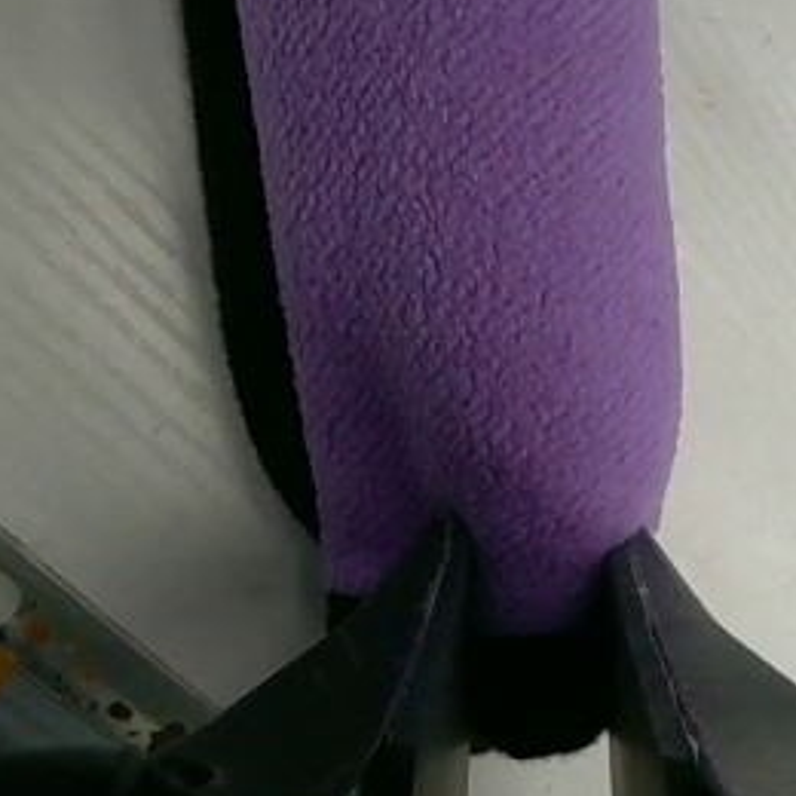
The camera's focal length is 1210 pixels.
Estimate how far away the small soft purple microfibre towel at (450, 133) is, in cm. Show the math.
Actual size ~ 4.7 cm
Edge pixels: (266, 157), (660, 106)
Size in the image = sqrt((660 - 266)**2 + (157 - 106)**2) = 397 px
Distance from the camera = focal length * actual size / size in the image = 1210 * 4.7 / 397 = 14.3 cm
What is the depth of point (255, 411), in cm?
16.4
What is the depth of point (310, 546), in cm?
16.8
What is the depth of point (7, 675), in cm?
15.1
